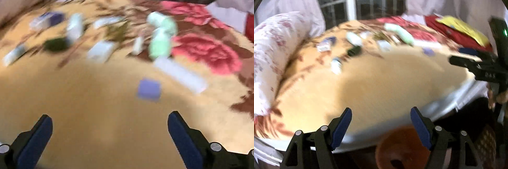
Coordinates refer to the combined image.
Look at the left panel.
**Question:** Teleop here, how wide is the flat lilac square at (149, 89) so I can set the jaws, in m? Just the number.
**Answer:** 0.032

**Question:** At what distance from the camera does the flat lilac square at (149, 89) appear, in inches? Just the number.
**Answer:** 8.4

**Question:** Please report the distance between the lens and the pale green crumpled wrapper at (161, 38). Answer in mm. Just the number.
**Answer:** 327

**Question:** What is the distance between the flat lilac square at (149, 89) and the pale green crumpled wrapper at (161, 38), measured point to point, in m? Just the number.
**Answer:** 0.158

